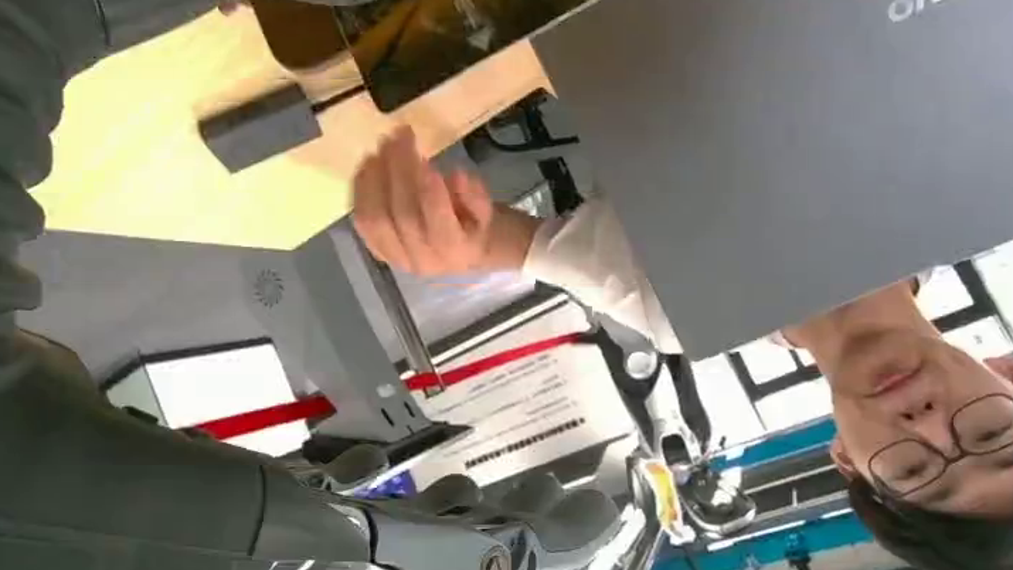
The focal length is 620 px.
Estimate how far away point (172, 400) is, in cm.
321.9
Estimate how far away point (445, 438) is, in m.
1.497
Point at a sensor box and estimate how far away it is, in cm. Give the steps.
Location: (258, 126)
Edge pixels: (210, 149), (310, 108)
Span in pixels = sqrt((310 - 210)^2 + (149 - 108)^2) = 108 px
Physical span ≈ 6.8 cm
Distance = focal length * physical span / span in pixels = 620 * 6.8 / 108 = 39.0 cm
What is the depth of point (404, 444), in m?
1.387
